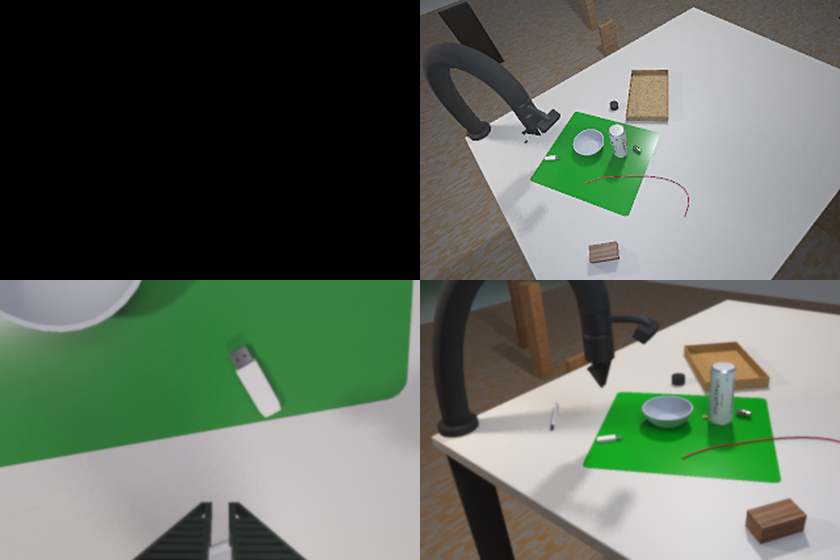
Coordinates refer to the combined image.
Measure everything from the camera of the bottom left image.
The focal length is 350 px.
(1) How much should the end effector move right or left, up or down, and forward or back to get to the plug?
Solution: Right 2.3 centimetres / up 1.5 centimetres / forward 10.8 centimetres.
